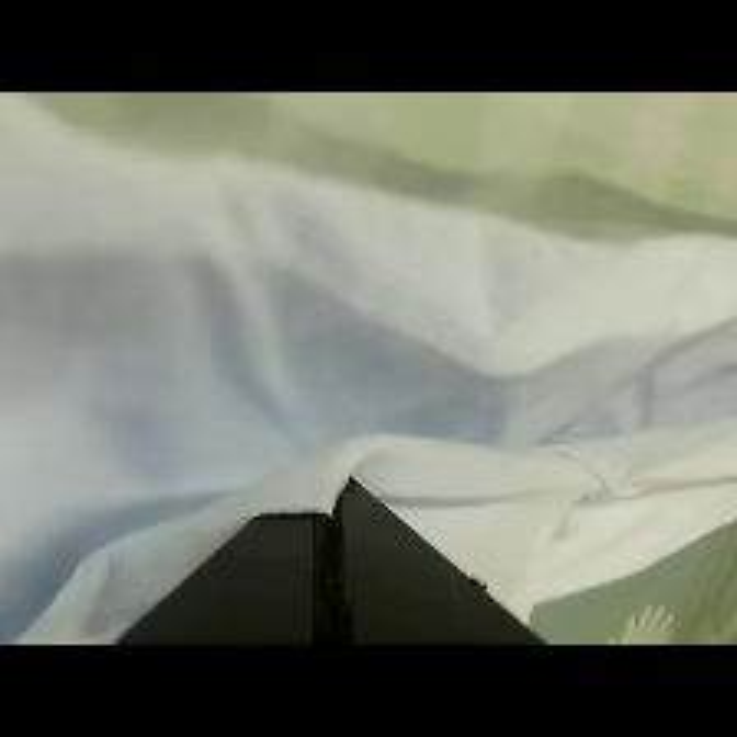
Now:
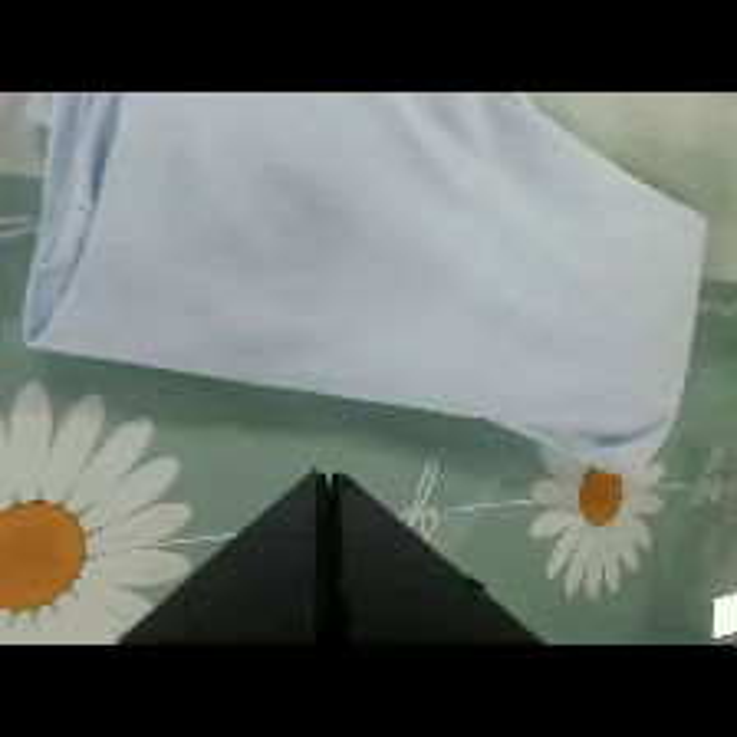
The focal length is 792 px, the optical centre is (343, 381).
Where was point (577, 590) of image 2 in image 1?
out of view
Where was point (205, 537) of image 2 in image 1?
out of view
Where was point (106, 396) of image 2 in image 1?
out of view
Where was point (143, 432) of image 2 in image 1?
out of view
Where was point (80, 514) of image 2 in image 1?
out of view
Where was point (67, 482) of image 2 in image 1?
out of view
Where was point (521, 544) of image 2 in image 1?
out of view
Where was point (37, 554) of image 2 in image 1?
out of view
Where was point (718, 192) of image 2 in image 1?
out of view
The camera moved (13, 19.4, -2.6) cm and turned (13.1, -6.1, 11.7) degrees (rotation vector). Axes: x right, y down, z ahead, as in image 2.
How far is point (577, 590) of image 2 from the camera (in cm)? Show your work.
Match in image 1: out of view, so can't triangulate
Depth by eye ≈ 44.1 cm
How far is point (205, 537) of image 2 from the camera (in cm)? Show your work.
Match in image 1: out of view, so can't triangulate
Depth by eye ≈ 30.9 cm
